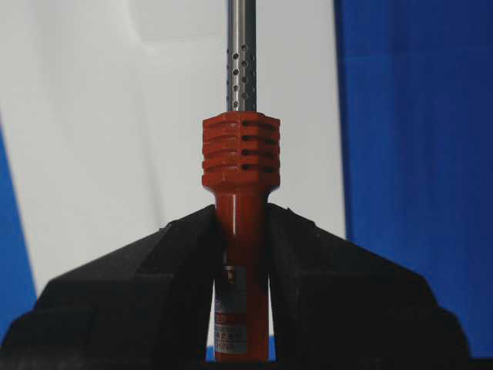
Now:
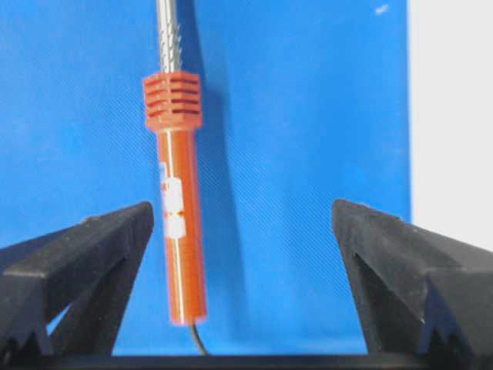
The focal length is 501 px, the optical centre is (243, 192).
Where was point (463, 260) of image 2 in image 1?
on the gripper
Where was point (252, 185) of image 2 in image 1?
out of view
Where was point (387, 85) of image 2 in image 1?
out of view
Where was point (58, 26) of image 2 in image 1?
out of view
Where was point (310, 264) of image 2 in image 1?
out of view
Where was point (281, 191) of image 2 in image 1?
out of view
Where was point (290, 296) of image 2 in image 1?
out of view
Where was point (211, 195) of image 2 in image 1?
out of view
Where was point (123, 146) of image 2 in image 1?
out of view
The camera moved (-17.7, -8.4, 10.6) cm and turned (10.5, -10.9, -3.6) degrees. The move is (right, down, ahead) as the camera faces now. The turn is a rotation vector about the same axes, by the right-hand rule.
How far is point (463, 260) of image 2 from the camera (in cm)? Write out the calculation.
Same point in image 1: it moves with the camera, so can't triangulate
Depth ≈ 9.1 cm
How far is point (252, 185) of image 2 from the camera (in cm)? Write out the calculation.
Same point in image 1: out of view, so can't triangulate
Depth ≈ 23.5 cm
